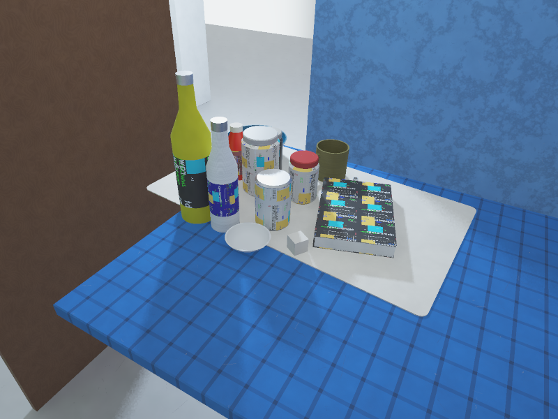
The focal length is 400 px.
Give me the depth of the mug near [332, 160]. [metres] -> roughly 0.950 m
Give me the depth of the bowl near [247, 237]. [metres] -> roughly 0.797 m
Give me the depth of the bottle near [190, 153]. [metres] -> roughly 0.742 m
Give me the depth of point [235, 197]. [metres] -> roughly 0.780 m
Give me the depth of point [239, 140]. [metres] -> roughly 0.931 m
